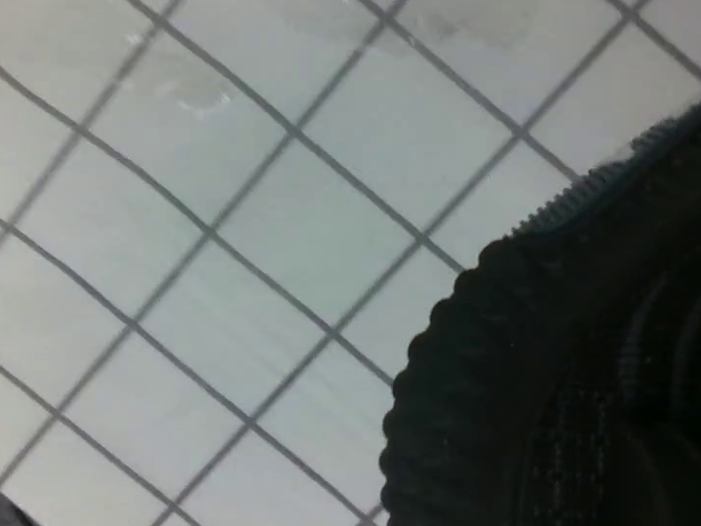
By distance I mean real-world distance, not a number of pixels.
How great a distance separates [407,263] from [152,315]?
0.082 m

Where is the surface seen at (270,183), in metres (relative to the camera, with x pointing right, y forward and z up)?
(-0.024, 0.259, 0.023)

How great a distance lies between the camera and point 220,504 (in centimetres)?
28.4

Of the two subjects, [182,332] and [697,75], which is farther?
[182,332]

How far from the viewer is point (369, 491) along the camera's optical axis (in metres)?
0.274

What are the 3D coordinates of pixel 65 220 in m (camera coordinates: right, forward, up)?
(-0.088, 0.271, 0.013)

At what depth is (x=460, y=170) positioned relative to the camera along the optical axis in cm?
24.9

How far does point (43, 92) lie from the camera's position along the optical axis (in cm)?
26.3

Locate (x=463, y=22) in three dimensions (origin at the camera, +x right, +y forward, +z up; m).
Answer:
(0.031, 0.241, 0.065)

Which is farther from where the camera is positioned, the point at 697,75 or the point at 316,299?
the point at 316,299

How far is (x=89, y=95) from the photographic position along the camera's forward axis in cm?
26.1

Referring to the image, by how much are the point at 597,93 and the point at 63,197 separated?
159 mm

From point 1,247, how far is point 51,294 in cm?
2.1

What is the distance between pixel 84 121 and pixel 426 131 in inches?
4.03

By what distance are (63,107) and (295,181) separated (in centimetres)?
7.4

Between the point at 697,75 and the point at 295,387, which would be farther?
the point at 295,387

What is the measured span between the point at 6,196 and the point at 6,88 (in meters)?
0.033

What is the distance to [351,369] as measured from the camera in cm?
26.7

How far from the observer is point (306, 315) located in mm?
265

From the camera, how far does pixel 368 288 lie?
0.260 meters

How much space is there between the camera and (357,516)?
27.7 centimetres
